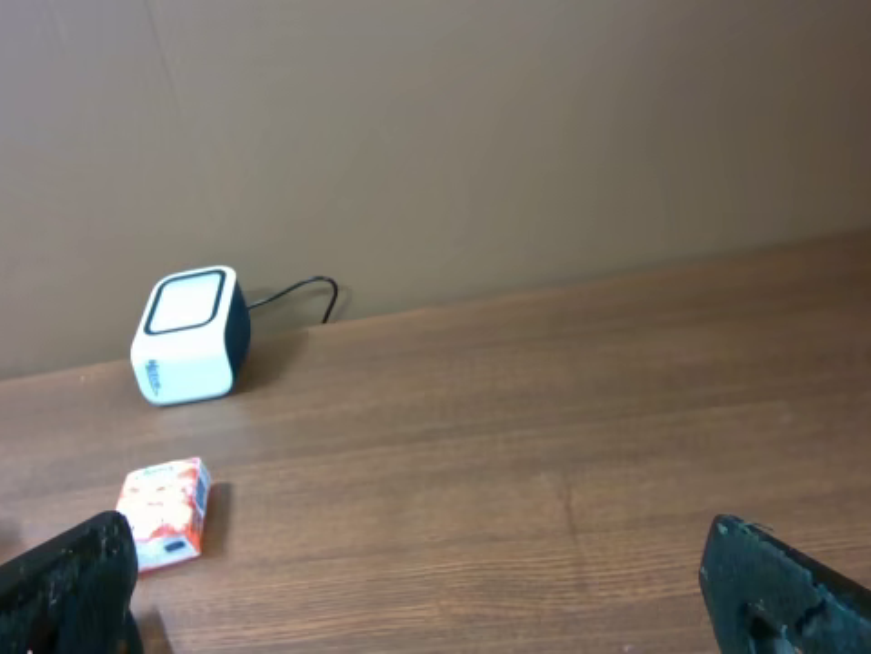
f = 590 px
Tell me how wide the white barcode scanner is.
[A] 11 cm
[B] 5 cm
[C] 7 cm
[A]
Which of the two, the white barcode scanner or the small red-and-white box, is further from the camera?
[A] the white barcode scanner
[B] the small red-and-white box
[A]
